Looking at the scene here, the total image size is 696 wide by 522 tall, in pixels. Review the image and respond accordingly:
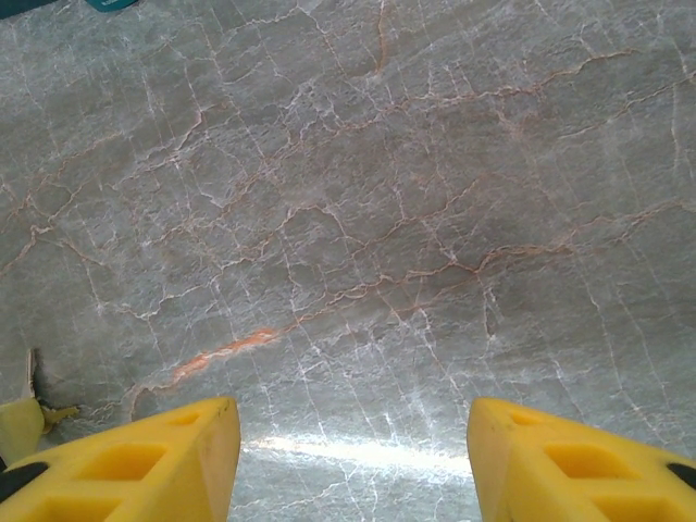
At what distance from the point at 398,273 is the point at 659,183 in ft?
0.285

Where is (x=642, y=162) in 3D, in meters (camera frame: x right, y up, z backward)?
(0.091, 0.030, -0.132)

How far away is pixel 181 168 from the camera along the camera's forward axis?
18.0 centimetres

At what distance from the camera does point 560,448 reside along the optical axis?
0.069 meters

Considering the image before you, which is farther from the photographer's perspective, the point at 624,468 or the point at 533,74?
the point at 533,74

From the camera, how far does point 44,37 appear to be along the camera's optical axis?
20.0cm

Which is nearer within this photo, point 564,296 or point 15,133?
point 564,296

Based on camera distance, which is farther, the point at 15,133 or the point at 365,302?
the point at 15,133

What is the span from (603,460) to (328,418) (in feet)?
0.365

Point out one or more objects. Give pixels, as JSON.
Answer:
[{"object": "padlock", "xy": [110, 3]}]

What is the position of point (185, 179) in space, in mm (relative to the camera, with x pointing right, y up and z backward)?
(-71, 33, -179)

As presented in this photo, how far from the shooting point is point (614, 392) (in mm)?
135

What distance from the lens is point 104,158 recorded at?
191mm

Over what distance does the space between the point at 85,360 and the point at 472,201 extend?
0.610 feet

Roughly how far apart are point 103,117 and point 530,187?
0.183 m

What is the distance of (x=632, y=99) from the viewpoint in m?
0.132

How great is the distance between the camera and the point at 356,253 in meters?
0.159

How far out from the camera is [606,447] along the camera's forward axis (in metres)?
0.068
